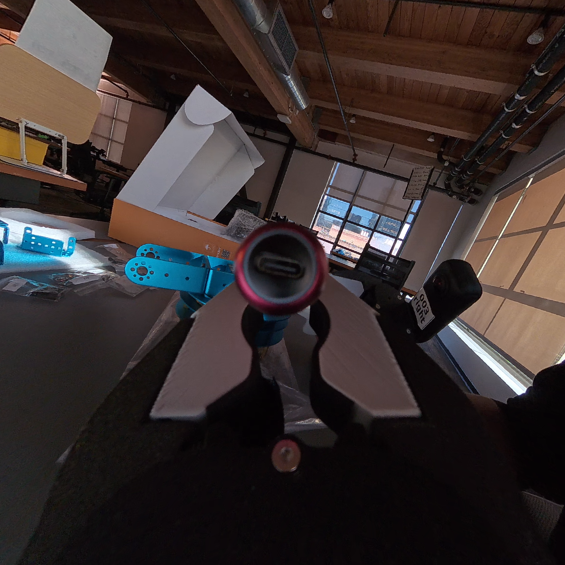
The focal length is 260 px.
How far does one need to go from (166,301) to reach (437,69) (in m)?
4.107

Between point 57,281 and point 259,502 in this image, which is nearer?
point 259,502

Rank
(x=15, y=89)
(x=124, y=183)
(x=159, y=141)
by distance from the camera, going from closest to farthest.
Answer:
(x=159, y=141), (x=15, y=89), (x=124, y=183)

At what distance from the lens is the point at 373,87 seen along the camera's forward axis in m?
4.256

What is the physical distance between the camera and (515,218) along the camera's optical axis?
3.447 metres

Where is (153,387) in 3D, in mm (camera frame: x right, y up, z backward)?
(-34, -28, -70)

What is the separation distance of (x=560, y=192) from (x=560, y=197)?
0.096 metres

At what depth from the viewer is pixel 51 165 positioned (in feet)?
10.292

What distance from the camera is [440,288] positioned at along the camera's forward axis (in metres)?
0.247

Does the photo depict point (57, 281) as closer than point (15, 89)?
Yes

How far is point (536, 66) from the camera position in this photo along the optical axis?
225.8cm

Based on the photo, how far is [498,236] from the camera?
3.758m

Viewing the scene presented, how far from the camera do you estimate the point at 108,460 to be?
5.5 cm

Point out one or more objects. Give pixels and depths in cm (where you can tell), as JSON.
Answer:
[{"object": "assembly", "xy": [181, 273], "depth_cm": 23.1}, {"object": "dark grey table", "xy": [48, 363], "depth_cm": 20.6}, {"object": "red electric screwdriver", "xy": [280, 268], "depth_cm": 7.8}, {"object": "open orange-and-white box", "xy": [188, 179]}]

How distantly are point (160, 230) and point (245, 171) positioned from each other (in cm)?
39.1

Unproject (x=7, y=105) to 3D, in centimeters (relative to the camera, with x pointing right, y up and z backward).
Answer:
(-95.8, 61.6, -95.1)

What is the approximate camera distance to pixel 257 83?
13.474 ft

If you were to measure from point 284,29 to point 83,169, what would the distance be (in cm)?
300.6
